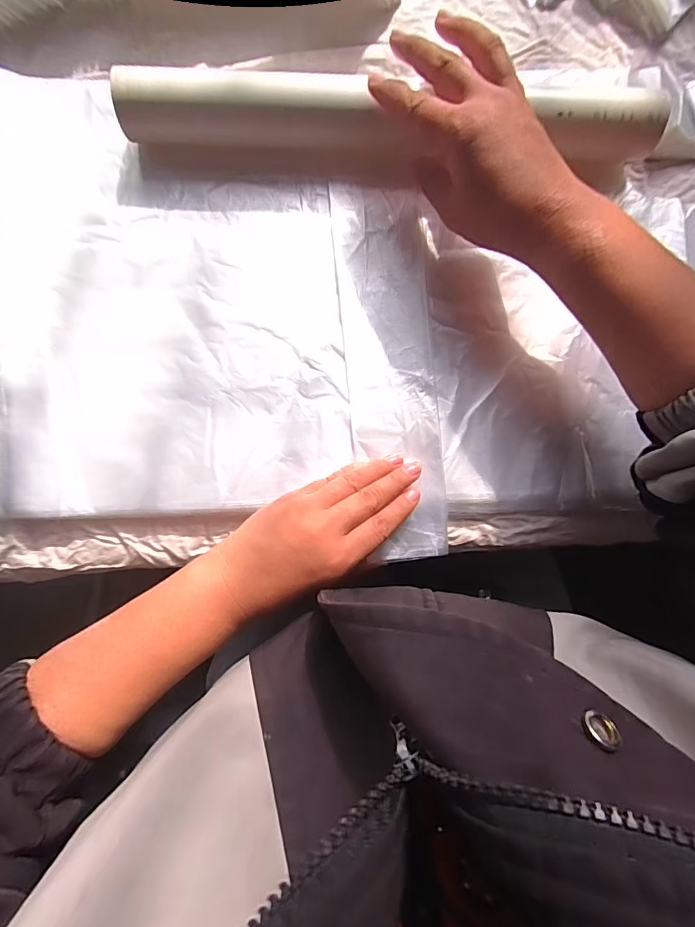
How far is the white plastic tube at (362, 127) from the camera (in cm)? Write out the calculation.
Opposite edges: (113, 102), (667, 123)
True size ≈ 37.3 cm
Apparent size = sqrt((667 - 113)^2 + (123 - 102)^2) = 554 px
Focal length ≈ 430 px
Depth = focal length * true size / apparent size = 430 * 37.3 / 554 = 29.0 cm
